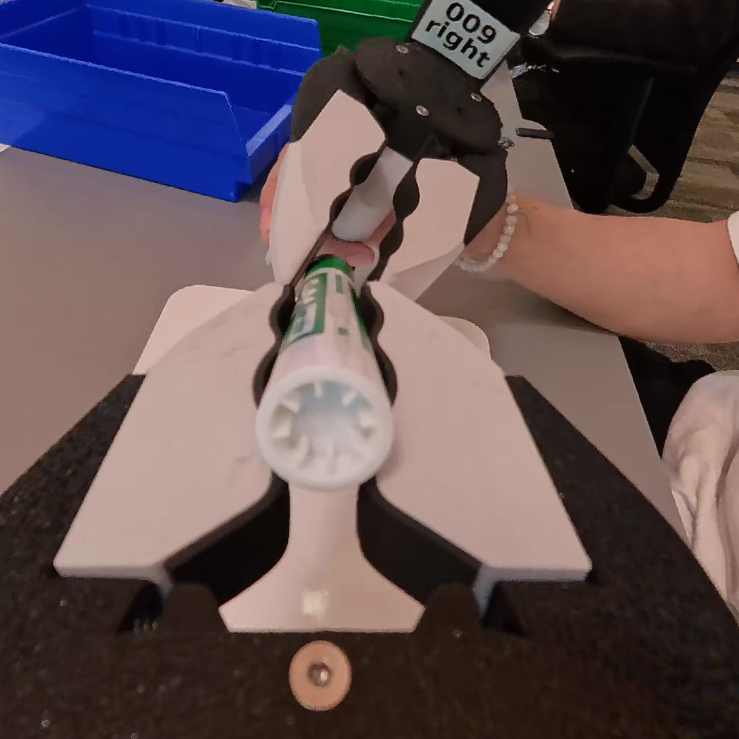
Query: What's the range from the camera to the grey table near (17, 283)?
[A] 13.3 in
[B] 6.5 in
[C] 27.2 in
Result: A
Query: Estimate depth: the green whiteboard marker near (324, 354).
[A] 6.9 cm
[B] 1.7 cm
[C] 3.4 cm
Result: A
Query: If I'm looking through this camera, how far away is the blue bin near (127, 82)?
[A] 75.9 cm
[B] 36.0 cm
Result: B
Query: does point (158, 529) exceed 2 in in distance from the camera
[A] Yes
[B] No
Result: A
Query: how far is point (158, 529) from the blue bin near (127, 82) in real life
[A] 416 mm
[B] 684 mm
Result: A
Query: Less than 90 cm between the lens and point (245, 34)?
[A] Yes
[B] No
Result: A
